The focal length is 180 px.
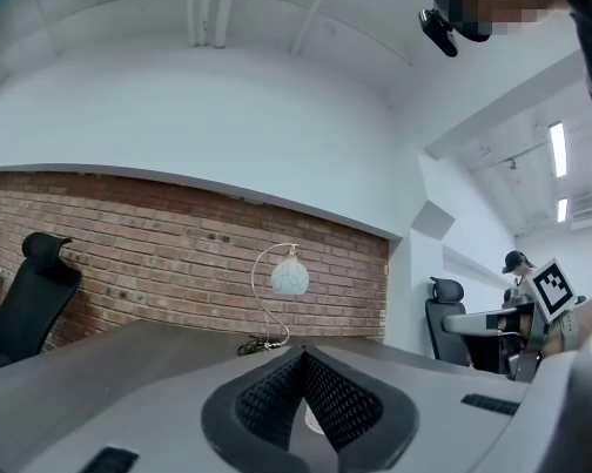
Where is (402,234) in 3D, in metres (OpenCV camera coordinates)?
(0.731, -0.028, 1.112)

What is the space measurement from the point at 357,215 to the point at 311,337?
2.429 ft

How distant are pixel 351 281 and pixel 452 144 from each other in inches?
53.26

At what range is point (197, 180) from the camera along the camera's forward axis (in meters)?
0.779

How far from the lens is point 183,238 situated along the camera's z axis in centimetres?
79.5

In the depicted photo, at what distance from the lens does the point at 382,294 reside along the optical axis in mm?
1101

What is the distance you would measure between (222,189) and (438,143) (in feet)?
5.156

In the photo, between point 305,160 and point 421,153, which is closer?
point 305,160

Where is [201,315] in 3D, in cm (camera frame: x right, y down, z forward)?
(-44.6, 36.0, 72.4)

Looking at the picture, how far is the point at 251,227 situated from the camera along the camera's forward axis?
0.927 m

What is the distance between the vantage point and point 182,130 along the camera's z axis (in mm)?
800

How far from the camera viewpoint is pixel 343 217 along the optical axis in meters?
0.993

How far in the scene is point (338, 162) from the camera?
1.081 metres

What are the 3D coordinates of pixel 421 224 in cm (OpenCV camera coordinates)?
(86.3, -9.8, 107.7)

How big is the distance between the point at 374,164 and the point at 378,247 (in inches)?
23.82

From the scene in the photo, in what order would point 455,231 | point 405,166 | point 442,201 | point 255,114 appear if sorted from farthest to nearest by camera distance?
point 455,231 > point 405,166 > point 442,201 > point 255,114

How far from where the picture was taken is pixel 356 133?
4.079ft

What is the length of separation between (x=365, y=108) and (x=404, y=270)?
148.4cm

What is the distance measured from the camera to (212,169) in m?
0.799

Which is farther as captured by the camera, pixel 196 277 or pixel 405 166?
pixel 405 166

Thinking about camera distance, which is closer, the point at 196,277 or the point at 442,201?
the point at 196,277

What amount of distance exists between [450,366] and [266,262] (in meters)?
0.944

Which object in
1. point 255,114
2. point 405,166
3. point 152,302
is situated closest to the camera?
point 152,302
